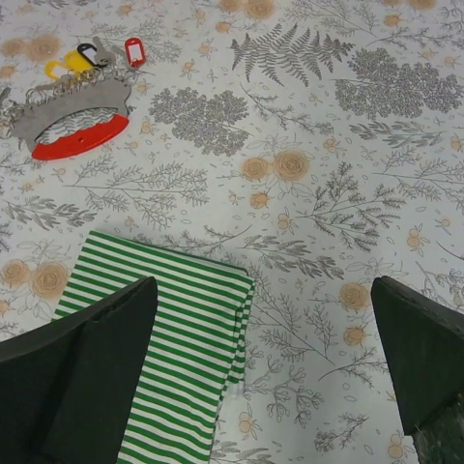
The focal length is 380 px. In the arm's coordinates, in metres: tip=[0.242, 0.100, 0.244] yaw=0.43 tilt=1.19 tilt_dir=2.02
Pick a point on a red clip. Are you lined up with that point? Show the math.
Red clip: at (135, 55)
Going straight down, the gripper lands at: (278, 328)
Offset right in the picture ≈ -0.180 m
Offset up in the picture ≈ 0.341 m
Picture right, in the arm's axes = (cos(yaw), sin(yaw)) = (cos(0.43), sin(0.43)) = (0.909, 0.417)
Picture up, in the arm's axes = (-sin(yaw), cos(yaw)) = (-0.417, 0.909)
Move = offset right · picture right + offset up · picture up = -0.180 · (0.909, 0.417) + 0.341 · (-0.417, 0.909) = (-0.306, 0.235) m
New position = tip + move = (0.242, 0.100) + (-0.306, 0.235) = (-0.064, 0.335) m
Distance to move = √((-0.306)² + 0.235²) = 0.386 m
Lined up (within 0.02 m)? 0.386 ≥ 0.02, so no
